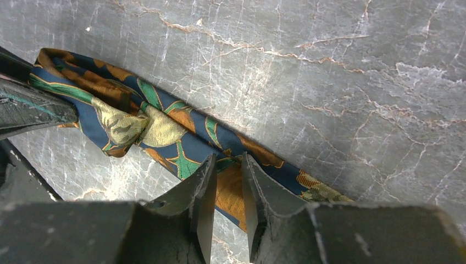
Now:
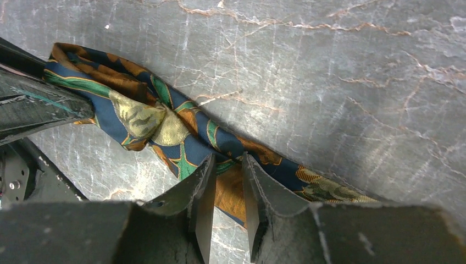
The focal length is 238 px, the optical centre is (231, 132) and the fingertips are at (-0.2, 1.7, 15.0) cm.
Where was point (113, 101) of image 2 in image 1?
[96, 108]
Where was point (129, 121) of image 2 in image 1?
[111, 128]
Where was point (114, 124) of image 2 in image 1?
[96, 130]
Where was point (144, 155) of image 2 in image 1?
[119, 159]
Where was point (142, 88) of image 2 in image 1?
[125, 97]
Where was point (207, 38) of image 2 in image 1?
[185, 53]
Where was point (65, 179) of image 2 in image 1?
[37, 175]
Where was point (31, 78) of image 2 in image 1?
[15, 82]
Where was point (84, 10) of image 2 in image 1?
[65, 9]
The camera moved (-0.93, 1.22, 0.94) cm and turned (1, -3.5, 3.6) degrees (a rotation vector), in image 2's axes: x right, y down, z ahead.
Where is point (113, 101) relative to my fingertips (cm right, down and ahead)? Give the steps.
Match in image 1: (96, 108)
Lens distortion: small
With the camera's turn undone = (96, 108) rotated by (-1, 3.5, -3.6) degrees = (114, 121)
Parallax in y = 121 − 101 = 20 px
Pixels from centre = 121 − 132 = -11 px
Depth = (focal length × move down − pixels from centre × move ahead) / parallax = (238 × 1.22 − (-11) × 0.94) / 20 = (290.36 − (-10.34)) / 20 = 300.7 / 20 = 15.0 cm
Right of the camera = (x − centre x) × depth / focal length = (113 − 231) × 15.0 / 238 = -7.4 cm
Down from the camera = (y − centre y) × depth / focal length = (101 − 132) × 15.0 / 238 = -2.0 cm
From the fingertips = (right, down, depth) − fingertips = (-7.4, -2.0, 15.0) − (-0.2, 1.7, 15.0) = (-7.2, -3.7, 0.0) cm
Between the fingers? no
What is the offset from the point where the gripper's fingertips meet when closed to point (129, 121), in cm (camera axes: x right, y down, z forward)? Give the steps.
Match in image 1: (111, 128)
Lens distortion: small
With the camera's turn undone = (111, 128) rotated by (-1, 3.5, -3.6) degrees = (129, 139)
Parallax in y = 139 − 121 = 18 px
Pixels from centre = 139 − 132 = 7 px
Depth = (focal length × move down − pixels from centre × move ahead) / parallax = (238 × 1.22 − 7 × 0.94) / 18 = (290.36 − 6.58) / 18 = 283.78 / 18 = 15.8 cm
Right of the camera = (x − centre x) × depth / focal length = (129 − 231) × 15.8 / 238 = -6.8 cm
Down from the camera = (y − centre y) × depth / focal length = (121 − 132) × 15.8 / 238 = -0.7 cm
From the fingertips = (right, down, depth) − fingertips = (-6.8, -0.7, 15.8) − (-0.2, 1.7, 15.0) = (-6.6, -2.4, 0.8) cm
Between the fingers? no
